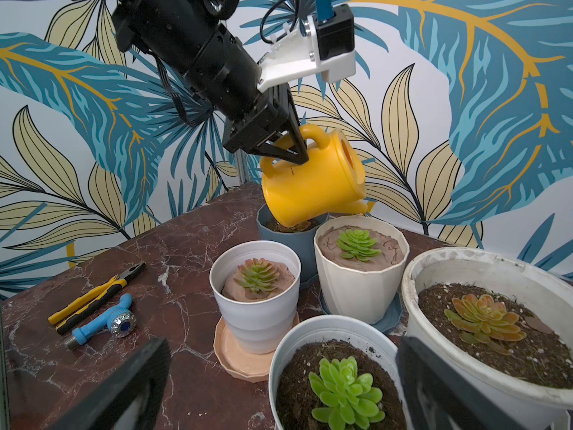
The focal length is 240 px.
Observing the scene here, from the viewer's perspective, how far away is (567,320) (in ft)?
0.822

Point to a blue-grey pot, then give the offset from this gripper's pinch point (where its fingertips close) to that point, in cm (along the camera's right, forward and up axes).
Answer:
[278,238], offset (-1.2, 31.0, 1.4)

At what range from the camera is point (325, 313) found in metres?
0.405

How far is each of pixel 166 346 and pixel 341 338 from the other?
0.748 feet

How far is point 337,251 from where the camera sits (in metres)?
0.383

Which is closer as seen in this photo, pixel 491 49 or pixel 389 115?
pixel 491 49

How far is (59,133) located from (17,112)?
70 mm

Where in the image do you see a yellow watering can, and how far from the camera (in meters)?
(312, 186), 0.305 meters

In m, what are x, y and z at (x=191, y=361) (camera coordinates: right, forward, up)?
(-0.145, 0.366, -0.207)

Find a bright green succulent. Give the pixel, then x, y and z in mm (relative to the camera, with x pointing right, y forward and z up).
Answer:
(346, 391), at (50, 209, -140)

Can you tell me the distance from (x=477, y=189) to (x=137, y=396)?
2.060 feet

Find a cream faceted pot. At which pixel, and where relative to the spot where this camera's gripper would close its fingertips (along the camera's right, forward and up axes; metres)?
(360, 287), offset (0.100, 0.231, -0.040)

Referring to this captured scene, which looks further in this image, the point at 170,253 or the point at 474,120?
the point at 170,253

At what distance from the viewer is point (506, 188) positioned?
0.478m

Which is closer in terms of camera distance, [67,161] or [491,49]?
[491,49]

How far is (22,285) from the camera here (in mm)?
562

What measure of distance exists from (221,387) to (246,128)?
320mm

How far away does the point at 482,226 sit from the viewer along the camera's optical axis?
0.529 m

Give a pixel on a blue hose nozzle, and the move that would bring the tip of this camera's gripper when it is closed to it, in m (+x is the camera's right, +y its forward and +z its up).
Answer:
[104, 324], offset (-0.316, 0.318, -0.128)

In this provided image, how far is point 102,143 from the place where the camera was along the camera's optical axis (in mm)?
608

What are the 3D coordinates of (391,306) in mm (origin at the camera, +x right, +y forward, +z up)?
(173, 407, -141)

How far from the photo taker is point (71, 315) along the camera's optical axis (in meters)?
0.443
